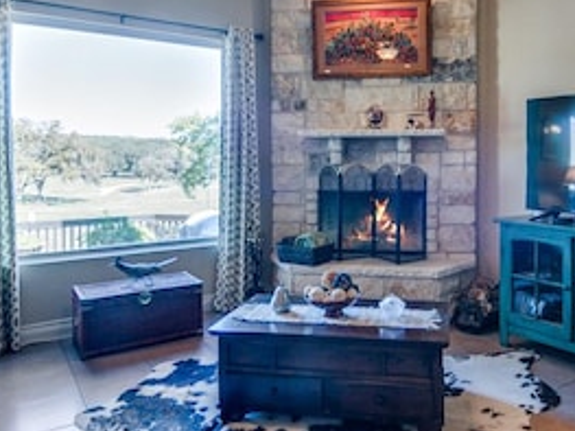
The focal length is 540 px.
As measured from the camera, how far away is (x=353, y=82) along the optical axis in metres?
4.51

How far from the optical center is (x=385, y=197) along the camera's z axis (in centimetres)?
457

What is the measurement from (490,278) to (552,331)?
1.04 meters

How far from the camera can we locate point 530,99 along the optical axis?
371cm

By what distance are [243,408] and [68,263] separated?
2118 mm

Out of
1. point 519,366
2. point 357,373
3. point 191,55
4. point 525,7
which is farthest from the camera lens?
point 191,55

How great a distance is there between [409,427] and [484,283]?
1.88 meters

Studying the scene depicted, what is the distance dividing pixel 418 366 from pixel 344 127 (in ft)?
8.28

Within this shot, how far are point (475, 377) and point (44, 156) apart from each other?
11.2ft

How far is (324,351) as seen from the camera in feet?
8.58

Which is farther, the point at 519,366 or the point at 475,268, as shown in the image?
the point at 475,268

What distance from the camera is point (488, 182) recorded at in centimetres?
436

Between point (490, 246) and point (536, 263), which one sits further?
point (490, 246)

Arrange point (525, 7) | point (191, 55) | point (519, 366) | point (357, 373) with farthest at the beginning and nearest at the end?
point (191, 55), point (525, 7), point (519, 366), point (357, 373)

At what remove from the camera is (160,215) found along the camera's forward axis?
4.73 meters

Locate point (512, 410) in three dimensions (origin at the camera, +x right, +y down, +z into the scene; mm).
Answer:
(1196, 1004, 2754)

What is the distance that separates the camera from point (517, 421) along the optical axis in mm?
2645

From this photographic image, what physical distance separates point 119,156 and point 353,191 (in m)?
1.94

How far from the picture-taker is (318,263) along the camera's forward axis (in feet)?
14.4

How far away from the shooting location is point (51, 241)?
4.36 meters

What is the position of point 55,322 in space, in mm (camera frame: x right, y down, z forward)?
(-1614, 741, 4277)

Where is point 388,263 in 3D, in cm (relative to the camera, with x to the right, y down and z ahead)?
(85, 37, 430)
